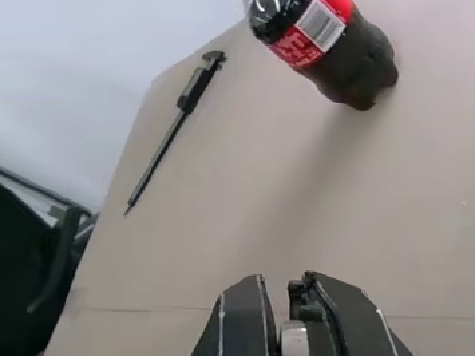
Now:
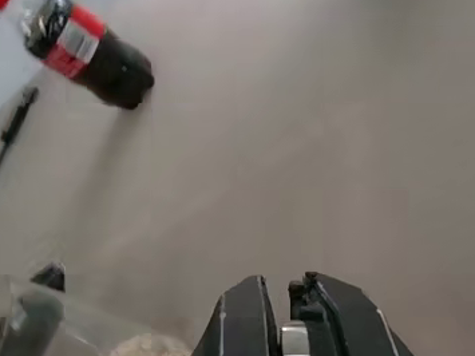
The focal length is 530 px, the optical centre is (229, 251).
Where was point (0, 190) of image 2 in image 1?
[173, 167]
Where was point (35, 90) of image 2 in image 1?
[221, 54]
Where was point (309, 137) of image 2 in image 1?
out of view
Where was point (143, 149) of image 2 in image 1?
[380, 171]
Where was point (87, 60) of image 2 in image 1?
[325, 49]
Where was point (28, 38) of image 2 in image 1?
[258, 15]
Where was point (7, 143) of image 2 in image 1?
[185, 112]
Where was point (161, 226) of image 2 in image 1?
[410, 299]
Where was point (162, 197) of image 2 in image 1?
[412, 254]
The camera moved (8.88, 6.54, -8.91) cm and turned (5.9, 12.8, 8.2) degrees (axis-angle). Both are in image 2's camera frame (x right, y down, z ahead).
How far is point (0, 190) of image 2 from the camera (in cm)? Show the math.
Same point in image 1: (173, 167)
Lens distortion: small
With the camera's turn undone = (173, 167) rotated by (-5.9, -12.8, -8.2) degrees = (42, 237)
Parallax in y = 237 - 190 = 47 px
Pixels from centre = 237 - 251 = -14 px
Depth = (focal length × move down - pixels from centre × move ahead) / parallax = (530 × 6.54 - (-14) × (-8.91)) / 47 = (3466.2 - 124.74) / 47 = 3341.46 / 47 = 71.1 cm
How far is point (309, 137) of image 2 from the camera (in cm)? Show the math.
Same point in image 1: out of view, so can't triangulate
Depth ≈ 31.5 cm
